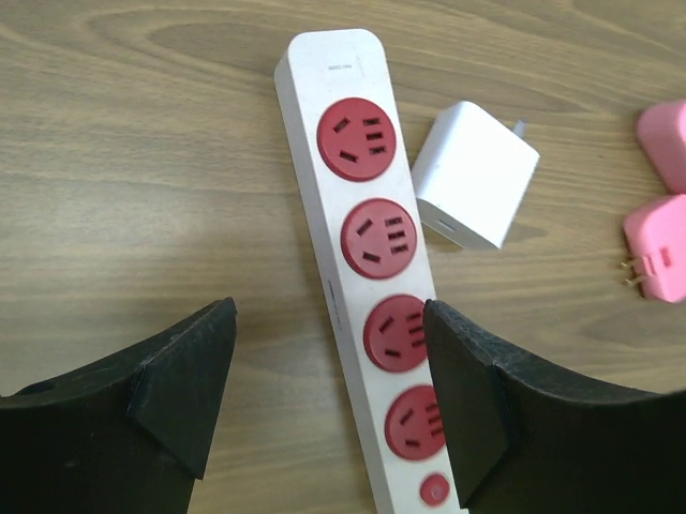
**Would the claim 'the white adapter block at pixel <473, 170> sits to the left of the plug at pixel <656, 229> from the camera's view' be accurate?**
yes

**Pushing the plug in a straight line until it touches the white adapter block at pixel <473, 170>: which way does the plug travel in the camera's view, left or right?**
left

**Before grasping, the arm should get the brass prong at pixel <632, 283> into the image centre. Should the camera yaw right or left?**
right

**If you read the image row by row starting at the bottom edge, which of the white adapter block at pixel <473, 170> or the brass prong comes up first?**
the brass prong

